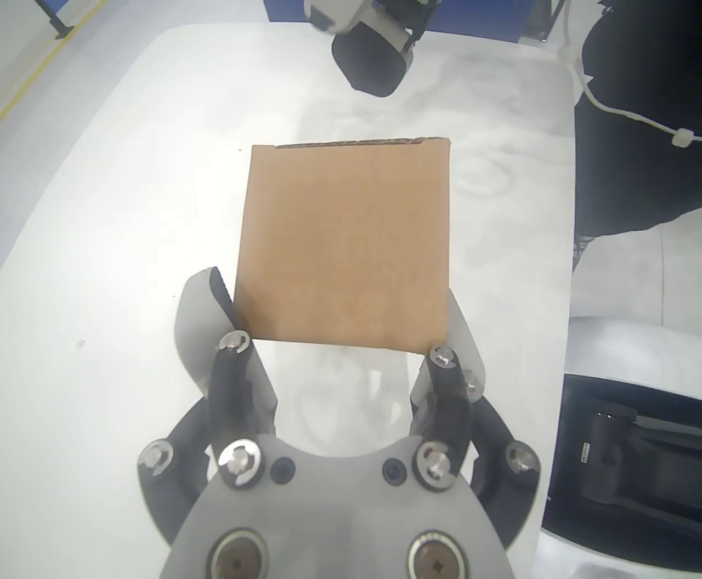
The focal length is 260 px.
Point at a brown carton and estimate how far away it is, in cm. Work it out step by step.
Position in the image: (344, 248)
Endpoints: (240, 244), (448, 246)
Span in the image = sqrt((448 - 240)**2 + (246 - 244)**2) = 208 px
Real span ~ 8.7 cm
Depth = focal length * real span / span in the image = 260 * 8.7 / 208 = 10.9 cm
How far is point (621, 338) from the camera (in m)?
0.487
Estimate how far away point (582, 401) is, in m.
0.538
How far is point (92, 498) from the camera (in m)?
0.203
